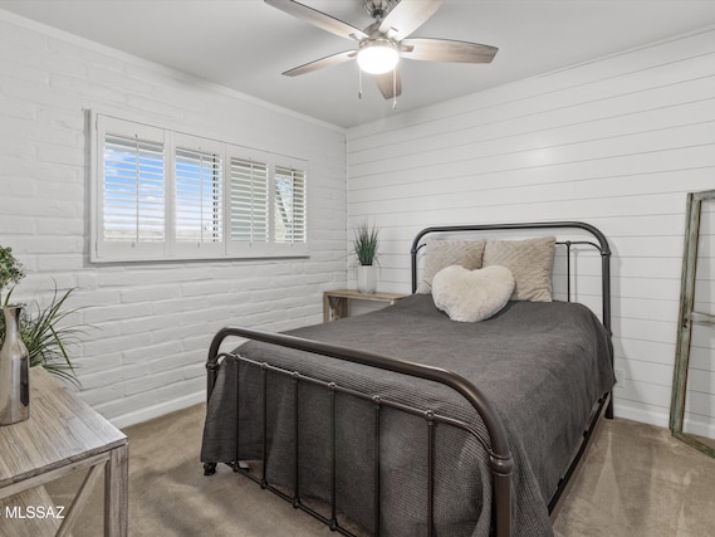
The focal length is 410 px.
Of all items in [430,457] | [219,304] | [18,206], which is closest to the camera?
[430,457]

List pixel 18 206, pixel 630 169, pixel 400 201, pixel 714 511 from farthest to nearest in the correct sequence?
pixel 400 201
pixel 630 169
pixel 18 206
pixel 714 511

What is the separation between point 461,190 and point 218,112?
81.9 inches

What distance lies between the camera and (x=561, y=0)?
2134 millimetres

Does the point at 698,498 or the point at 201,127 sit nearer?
the point at 698,498

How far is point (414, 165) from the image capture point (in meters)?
3.79

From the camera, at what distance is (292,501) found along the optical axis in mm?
1709

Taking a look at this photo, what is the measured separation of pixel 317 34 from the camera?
2.43 metres

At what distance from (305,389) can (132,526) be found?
0.90 m

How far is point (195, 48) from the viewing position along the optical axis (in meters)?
2.60

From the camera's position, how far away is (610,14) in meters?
2.27

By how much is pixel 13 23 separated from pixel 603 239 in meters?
3.71

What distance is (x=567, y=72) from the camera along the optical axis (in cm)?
293

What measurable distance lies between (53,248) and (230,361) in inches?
53.1

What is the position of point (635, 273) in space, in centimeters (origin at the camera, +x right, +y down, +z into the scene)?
(183, 3, 269)

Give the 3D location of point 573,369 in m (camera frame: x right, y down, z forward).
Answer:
(0.96, 0.45, 1.82)

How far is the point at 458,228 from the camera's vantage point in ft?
11.2

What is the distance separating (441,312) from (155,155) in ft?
7.30

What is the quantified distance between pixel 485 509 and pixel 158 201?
8.76 ft

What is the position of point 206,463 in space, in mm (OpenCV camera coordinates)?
(-728, 940, 1970)

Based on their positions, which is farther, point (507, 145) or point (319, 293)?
point (319, 293)

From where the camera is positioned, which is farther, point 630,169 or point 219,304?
point 219,304

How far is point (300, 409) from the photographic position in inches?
65.9
